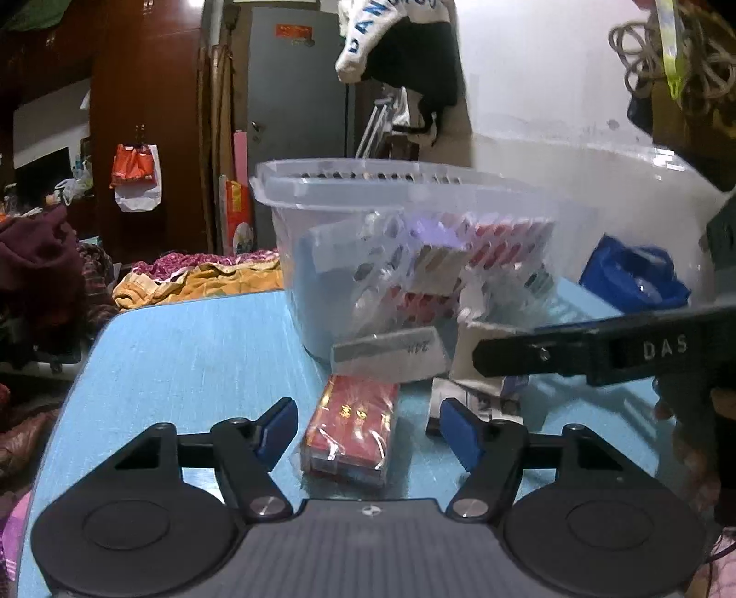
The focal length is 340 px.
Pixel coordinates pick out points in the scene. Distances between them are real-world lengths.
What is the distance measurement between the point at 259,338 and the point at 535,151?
98.2 cm

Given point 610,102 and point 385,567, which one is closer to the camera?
point 385,567

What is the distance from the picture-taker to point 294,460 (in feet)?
0.57

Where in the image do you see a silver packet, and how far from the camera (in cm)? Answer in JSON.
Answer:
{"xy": [391, 356], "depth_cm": 21.7}

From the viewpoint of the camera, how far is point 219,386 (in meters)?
0.22

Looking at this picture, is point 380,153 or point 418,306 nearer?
point 418,306

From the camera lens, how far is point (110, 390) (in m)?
0.20

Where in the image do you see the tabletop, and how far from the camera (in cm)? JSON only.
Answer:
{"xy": [193, 354], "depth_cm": 24.8}

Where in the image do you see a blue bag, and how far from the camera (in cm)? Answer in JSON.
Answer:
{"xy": [636, 278], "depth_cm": 59.9}

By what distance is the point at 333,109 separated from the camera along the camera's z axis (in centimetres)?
224.1

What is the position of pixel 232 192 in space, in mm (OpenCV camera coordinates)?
(-958, -947, 2165)

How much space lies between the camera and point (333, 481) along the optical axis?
16.2cm

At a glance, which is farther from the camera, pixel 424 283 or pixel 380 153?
pixel 380 153

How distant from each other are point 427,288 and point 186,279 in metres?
0.95

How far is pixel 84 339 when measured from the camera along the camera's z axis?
2.013ft

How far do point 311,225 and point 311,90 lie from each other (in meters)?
2.58

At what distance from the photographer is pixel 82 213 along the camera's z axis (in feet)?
5.35

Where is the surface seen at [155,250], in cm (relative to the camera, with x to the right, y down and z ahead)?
(-143.2, -51.6, 195.8)

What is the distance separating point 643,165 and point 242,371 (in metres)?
0.88

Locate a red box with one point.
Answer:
(351, 435)

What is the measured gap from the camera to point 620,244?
0.64 meters
